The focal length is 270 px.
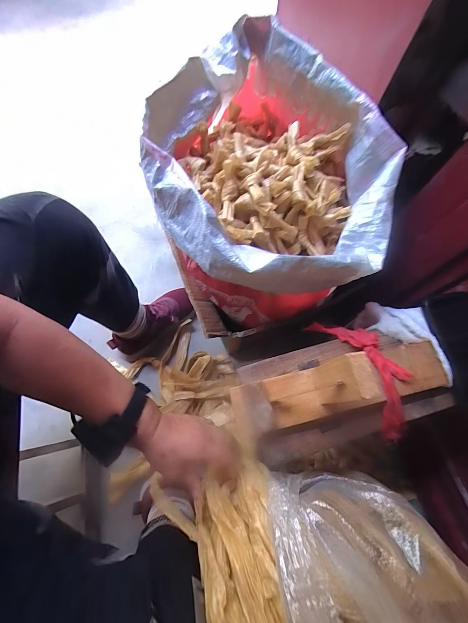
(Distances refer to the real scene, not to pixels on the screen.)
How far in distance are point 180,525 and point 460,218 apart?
0.604 meters

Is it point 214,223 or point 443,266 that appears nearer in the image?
point 214,223

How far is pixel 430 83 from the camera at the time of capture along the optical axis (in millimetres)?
351

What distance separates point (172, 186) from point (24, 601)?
1.482 feet

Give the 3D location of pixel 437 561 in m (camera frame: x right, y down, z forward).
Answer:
(0.215, 0.264, 0.282)

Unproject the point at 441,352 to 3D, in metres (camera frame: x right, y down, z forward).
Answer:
(0.280, 0.055, 0.360)

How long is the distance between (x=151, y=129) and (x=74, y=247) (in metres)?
0.216

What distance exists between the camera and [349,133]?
0.399m

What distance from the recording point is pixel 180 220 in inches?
13.98

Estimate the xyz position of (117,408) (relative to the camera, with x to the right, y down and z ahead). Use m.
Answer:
(-0.137, 0.114, 0.313)

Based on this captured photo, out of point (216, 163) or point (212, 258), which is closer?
point (212, 258)

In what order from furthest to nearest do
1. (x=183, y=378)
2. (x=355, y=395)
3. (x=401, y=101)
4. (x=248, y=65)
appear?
(x=183, y=378) → (x=248, y=65) → (x=401, y=101) → (x=355, y=395)

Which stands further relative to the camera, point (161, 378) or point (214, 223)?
point (161, 378)

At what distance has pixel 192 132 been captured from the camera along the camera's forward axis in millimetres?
405

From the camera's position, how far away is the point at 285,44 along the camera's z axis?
376 millimetres

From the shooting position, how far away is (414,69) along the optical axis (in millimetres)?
338

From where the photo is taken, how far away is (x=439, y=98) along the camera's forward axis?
0.362 m

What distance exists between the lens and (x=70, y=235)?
34.6 centimetres

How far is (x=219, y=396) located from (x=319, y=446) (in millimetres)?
329

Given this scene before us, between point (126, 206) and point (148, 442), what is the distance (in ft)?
3.894

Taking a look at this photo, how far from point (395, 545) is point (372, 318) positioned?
28.0 centimetres

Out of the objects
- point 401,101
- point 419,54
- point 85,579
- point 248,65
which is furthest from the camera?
point 248,65

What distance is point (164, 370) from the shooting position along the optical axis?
0.688m
